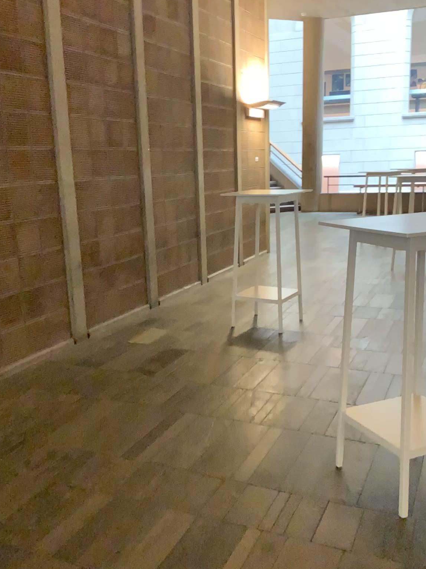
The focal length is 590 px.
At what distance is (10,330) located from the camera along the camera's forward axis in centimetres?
422

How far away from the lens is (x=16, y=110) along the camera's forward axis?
4.17 meters

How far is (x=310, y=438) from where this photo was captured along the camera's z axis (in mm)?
3144

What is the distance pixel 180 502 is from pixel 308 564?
650 mm

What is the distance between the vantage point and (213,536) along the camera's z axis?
235 cm

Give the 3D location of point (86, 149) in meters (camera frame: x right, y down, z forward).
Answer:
(-1.05, -1.12, 4.94)

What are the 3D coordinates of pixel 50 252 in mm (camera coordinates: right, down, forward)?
(-1264, -246, 4606)

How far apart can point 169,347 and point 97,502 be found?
2120mm

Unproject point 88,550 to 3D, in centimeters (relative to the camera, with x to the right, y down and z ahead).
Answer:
(-48, 103, 228)

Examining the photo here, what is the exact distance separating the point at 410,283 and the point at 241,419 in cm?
147

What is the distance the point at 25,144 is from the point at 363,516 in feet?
10.9

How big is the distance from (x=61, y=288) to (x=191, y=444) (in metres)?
2.12

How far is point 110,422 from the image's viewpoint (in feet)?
11.2

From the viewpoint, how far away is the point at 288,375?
13.4ft

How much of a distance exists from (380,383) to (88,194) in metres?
2.79

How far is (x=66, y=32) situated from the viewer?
15.4 ft

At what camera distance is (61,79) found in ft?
15.3

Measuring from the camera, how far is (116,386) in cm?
393
